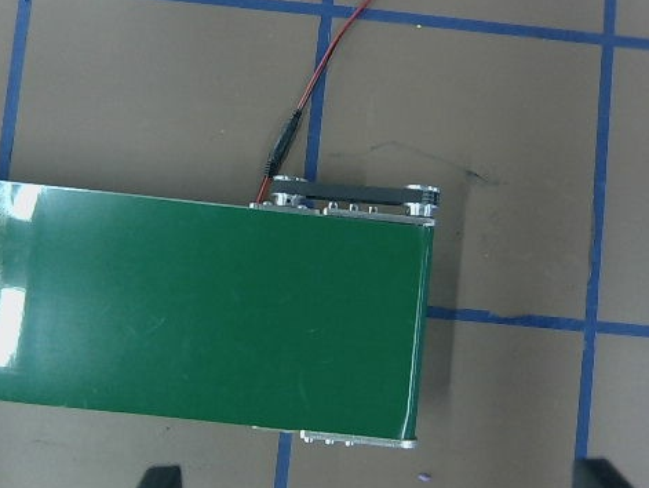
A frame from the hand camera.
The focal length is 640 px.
the surface at 423,236 depth estimate - 44.2 centimeters
measured depth of the surface at 291,221 - 43.9 centimeters
estimated depth of the surface at 287,104 - 51.3 centimeters
the surface at 106,83 observed depth - 50.8 centimeters
the surface at 646,44 distance to camera - 52.7 centimeters
